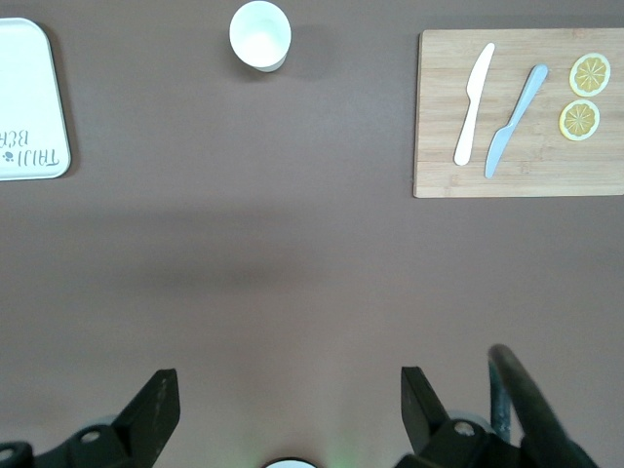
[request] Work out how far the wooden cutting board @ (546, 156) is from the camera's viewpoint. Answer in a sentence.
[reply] Measured from the camera, the wooden cutting board @ (546, 156) is 567 mm away.
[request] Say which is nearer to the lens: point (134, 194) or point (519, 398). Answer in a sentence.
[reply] Between point (134, 194) and point (519, 398), the lens is nearest to point (519, 398).
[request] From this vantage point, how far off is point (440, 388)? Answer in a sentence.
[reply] Point (440, 388) sits 656 mm from the camera.
